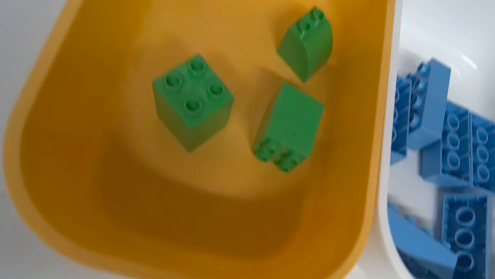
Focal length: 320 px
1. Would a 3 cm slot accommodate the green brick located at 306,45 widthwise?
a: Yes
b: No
b
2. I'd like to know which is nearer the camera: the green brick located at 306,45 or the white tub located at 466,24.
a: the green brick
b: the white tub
a
